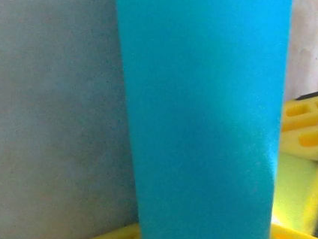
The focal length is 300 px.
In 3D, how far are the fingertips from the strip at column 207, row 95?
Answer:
5.9 centimetres.
